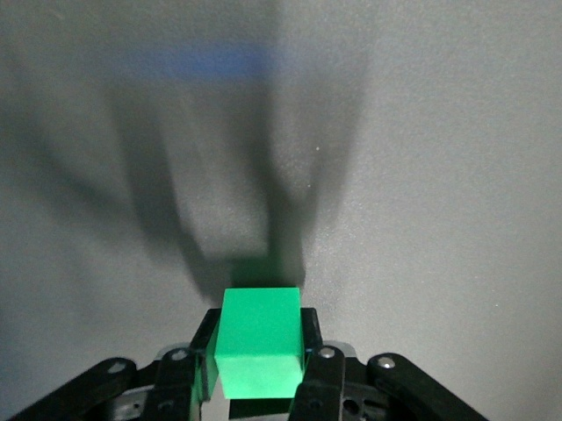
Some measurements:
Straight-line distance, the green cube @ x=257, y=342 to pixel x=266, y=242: 4 cm.
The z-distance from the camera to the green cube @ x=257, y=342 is 13 cm.
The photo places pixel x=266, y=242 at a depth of 15 cm.
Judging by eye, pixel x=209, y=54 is 11 cm from the camera.
